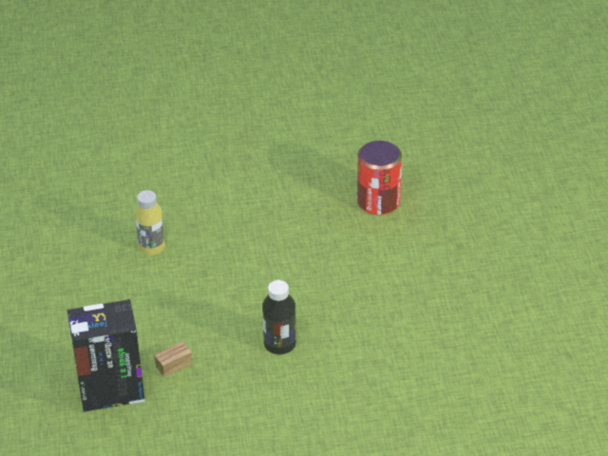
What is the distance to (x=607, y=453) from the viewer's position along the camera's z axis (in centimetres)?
236.0

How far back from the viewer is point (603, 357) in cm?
249.8

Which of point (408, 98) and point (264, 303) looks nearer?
point (264, 303)

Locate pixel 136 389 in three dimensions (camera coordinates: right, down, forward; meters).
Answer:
(-0.251, 0.241, 2.418)

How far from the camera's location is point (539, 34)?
122.33 inches

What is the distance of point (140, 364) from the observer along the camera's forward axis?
238.4cm

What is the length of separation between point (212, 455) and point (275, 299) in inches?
9.99

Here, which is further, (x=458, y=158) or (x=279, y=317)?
(x=458, y=158)

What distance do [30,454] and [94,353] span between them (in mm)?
179

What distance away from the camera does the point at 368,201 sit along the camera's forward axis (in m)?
2.720

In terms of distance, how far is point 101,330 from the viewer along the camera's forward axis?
7.658ft

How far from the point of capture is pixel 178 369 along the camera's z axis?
2.484 metres

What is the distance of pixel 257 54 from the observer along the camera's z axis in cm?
307.0

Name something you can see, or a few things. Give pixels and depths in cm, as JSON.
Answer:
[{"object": "block", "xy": [173, 359], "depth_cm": 246.7}, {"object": "can", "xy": [379, 177], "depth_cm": 267.5}]

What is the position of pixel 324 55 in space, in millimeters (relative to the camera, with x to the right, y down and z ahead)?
(39, -327, 3066)

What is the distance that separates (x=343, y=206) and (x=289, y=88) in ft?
1.108

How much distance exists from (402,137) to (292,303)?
0.546 meters

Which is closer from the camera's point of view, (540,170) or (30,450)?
(30,450)
